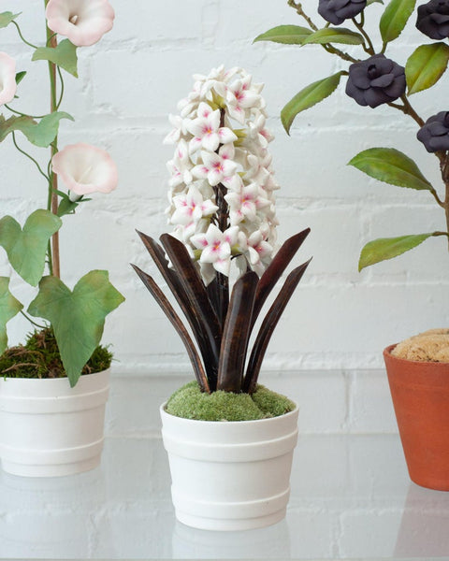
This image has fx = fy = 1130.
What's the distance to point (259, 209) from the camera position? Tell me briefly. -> Roughly 98.1 centimetres from the viewpoint.
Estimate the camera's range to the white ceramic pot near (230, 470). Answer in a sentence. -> The camera is 94.6 centimetres from the white ceramic pot near (230, 470).
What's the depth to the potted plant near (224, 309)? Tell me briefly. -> Somewhere near 100.9 centimetres.
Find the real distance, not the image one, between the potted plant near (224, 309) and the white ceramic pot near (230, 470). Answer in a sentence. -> I'd say 14.7 centimetres.
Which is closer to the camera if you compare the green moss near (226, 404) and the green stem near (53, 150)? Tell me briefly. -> The green moss.
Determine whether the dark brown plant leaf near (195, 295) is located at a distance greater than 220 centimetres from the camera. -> no
